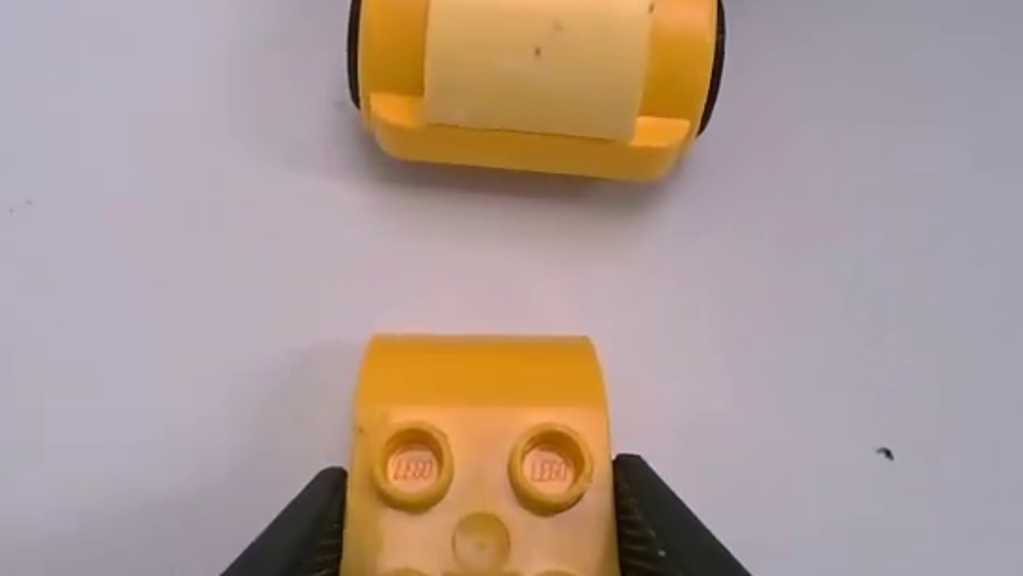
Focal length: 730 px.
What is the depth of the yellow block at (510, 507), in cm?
8.3
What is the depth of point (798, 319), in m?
0.121
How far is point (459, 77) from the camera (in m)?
0.107
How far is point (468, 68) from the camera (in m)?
0.106
